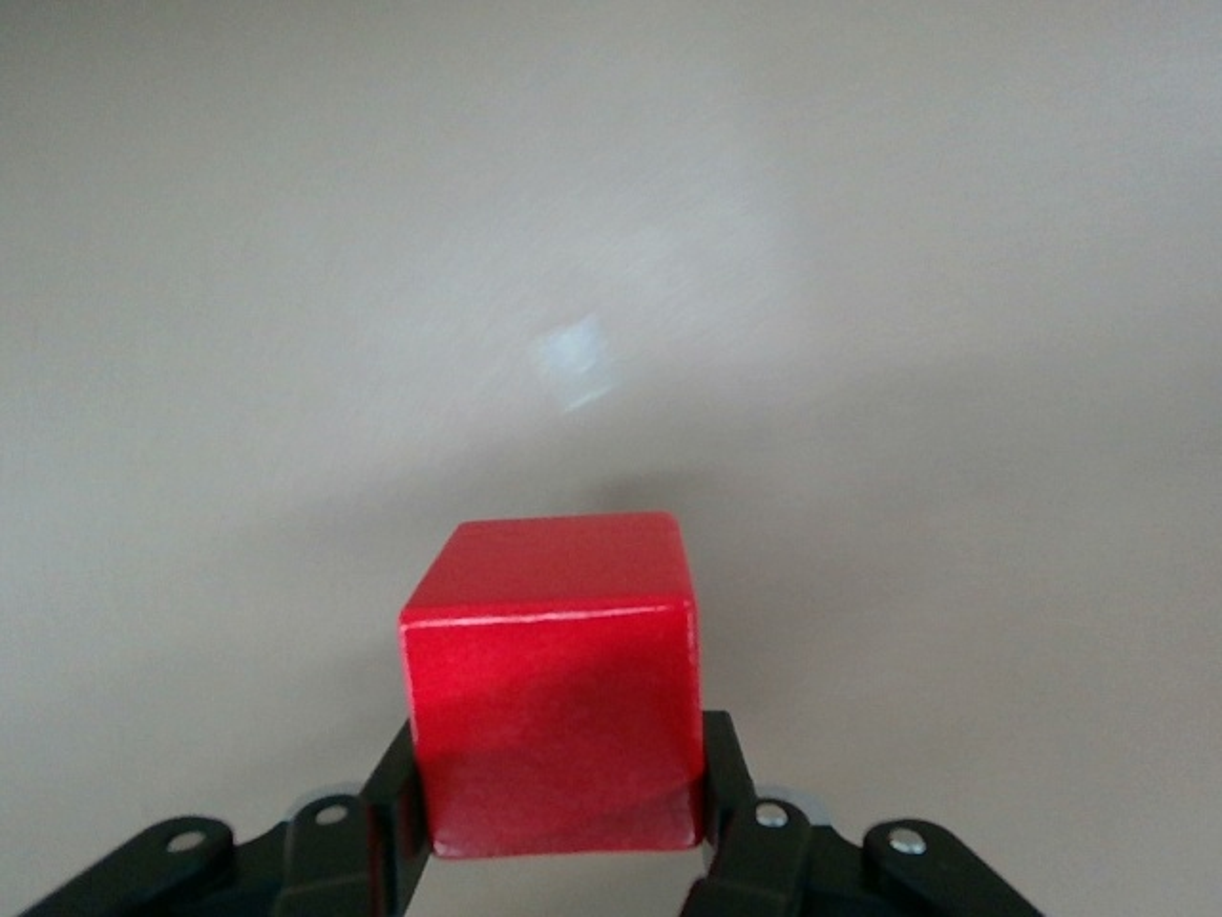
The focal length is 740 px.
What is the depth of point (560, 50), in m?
0.272
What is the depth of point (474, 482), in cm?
29.1
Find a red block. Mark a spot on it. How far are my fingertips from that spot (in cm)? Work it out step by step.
Where the fingertips would meet: at (570, 747), depth ~ 16.4 cm
Red block: at (548, 629), depth ~ 12.4 cm
Ahead = object depth - fingertip depth = 12.4 - 16.4 = -4.0 cm
Right of the fingertips ~ -0.1 cm
Down from the fingertips ~ -3.5 cm
Total distance = sqrt(ahead**2 + right**2 + down**2) = sqrt((-4.0)**2 + (-0.1)**2 + (-3.5)**2) = 5.3 cm
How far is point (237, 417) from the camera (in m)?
0.282
